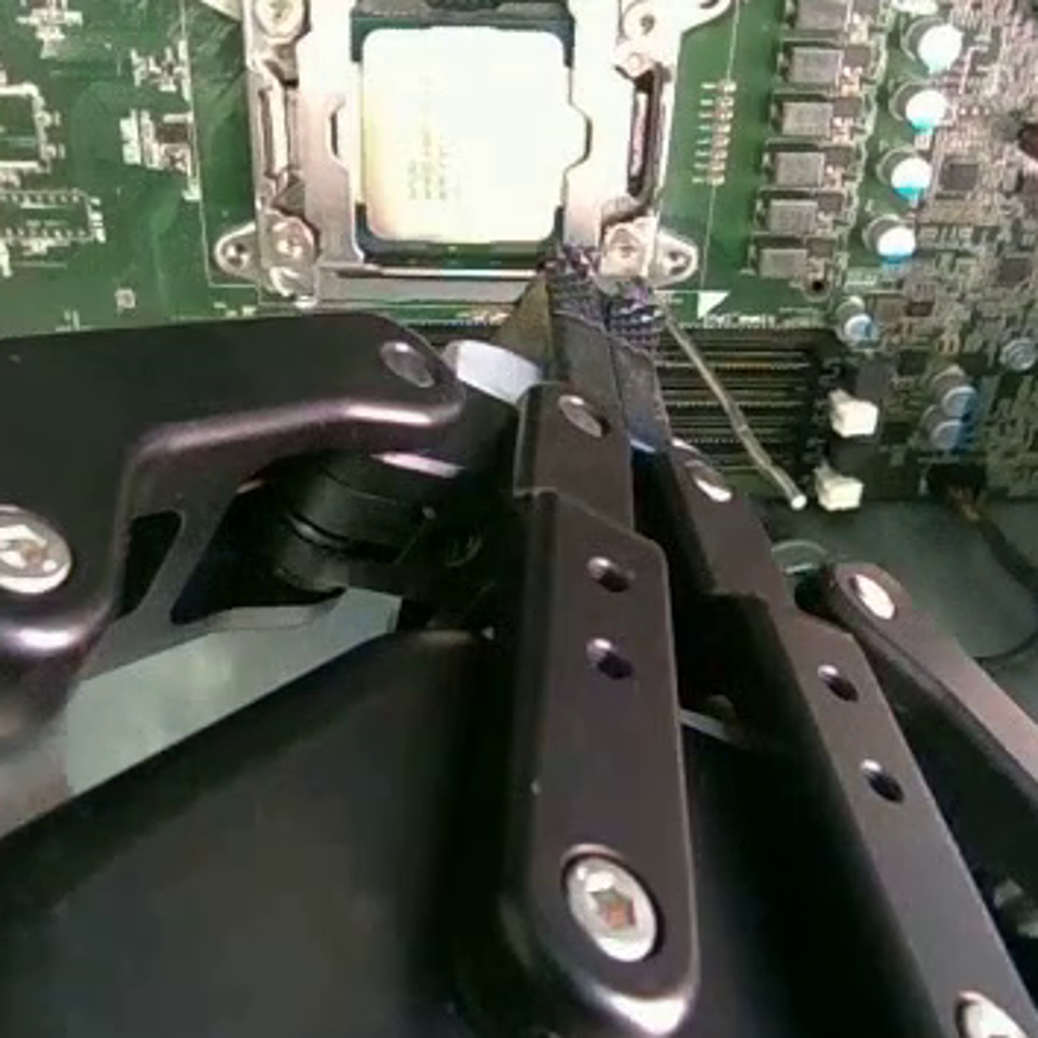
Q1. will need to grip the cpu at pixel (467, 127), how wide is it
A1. Just about 4.4 centimeters.

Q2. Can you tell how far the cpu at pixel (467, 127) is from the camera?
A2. 22.6 centimeters from the camera.

